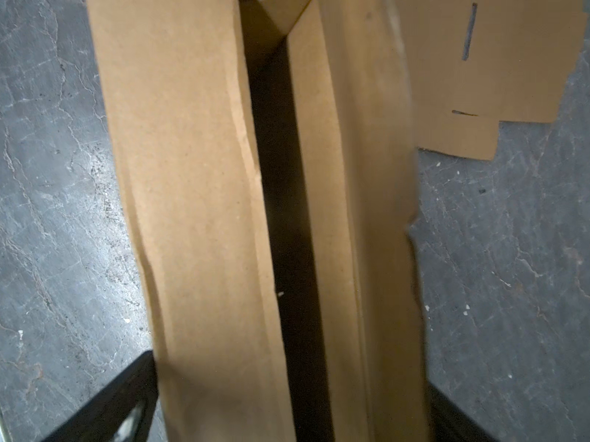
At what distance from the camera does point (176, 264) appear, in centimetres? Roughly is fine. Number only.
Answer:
8
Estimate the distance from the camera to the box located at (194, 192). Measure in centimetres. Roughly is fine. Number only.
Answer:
8
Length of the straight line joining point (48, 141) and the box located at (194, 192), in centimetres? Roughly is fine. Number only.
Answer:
23
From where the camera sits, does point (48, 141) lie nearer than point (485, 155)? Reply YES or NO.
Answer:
YES.
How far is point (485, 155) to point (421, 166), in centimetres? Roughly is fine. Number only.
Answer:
7
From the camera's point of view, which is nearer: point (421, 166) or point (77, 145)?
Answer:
point (77, 145)
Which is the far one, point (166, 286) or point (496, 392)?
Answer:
point (496, 392)
